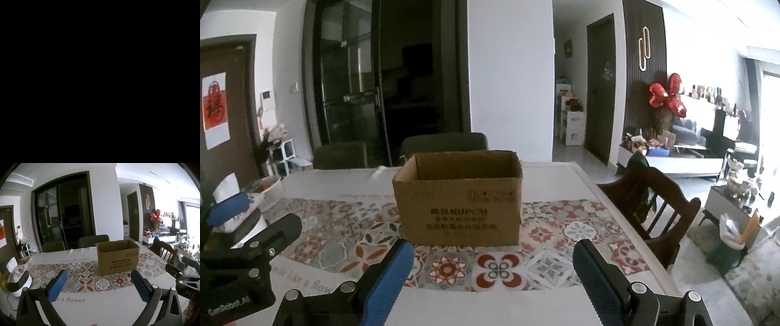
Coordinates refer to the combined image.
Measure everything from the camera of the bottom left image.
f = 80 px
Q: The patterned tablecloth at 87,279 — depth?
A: The camera is 40.6 cm from the patterned tablecloth at 87,279.
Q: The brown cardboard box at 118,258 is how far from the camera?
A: Roughly 38.4 cm.
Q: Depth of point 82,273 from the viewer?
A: Depth: 45.7 cm.
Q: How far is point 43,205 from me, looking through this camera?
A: About 129.8 cm.
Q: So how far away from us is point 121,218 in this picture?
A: About 148.9 cm.
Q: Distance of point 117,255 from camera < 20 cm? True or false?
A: False
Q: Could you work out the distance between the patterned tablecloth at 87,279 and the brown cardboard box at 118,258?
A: 20.7 cm or so.
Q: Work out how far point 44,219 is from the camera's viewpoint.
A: Maybe 144.1 cm.
